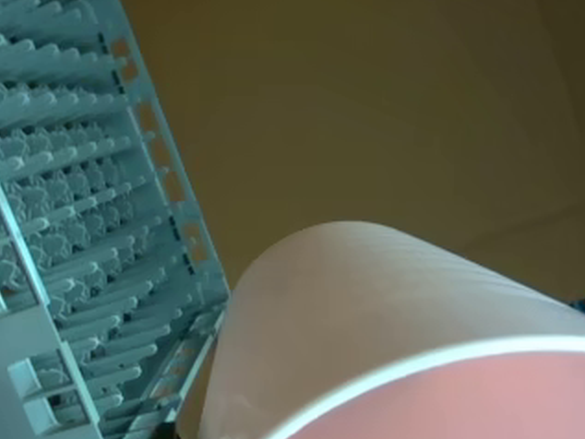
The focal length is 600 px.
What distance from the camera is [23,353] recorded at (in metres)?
0.399

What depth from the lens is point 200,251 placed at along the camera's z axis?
33.51 inches

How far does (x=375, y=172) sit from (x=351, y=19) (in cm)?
24.5

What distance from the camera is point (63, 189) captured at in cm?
62.0

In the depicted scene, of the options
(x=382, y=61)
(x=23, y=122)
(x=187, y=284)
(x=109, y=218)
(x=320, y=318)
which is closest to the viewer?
(x=320, y=318)

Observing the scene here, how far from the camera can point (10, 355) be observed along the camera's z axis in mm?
400

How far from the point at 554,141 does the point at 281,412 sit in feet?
3.344

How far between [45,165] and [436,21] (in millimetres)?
657

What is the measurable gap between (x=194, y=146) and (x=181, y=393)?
533 mm

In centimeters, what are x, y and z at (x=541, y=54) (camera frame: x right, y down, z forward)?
(37.1, -24.9, 97.8)

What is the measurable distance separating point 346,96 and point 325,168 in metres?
0.119

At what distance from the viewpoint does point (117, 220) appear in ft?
2.422

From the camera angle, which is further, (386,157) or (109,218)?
(386,157)

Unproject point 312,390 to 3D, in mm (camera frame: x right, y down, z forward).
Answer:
(2, 20, 69)

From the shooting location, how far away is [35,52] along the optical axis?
0.572 m

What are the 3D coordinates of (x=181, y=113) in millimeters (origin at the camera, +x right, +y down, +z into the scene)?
(-190, -180, 1007)

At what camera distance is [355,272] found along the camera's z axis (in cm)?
10.0

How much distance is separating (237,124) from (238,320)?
920mm

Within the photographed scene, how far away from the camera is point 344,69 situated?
38.88 inches

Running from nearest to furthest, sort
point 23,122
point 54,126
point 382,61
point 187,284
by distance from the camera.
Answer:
point 23,122 < point 54,126 < point 187,284 < point 382,61

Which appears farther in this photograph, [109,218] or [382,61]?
[382,61]

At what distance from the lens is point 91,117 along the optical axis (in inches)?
29.41

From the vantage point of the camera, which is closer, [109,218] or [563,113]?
[109,218]
